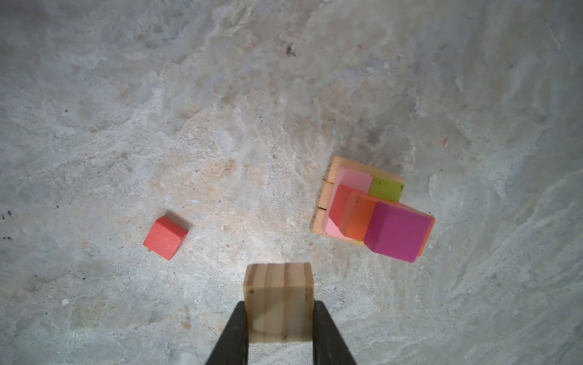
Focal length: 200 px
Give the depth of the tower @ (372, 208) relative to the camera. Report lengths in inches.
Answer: 5.6 in.
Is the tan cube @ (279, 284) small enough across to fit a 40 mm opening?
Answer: Yes.
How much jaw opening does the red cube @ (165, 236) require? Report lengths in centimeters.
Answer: 3.2 cm.
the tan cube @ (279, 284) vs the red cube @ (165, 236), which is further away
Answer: The red cube.
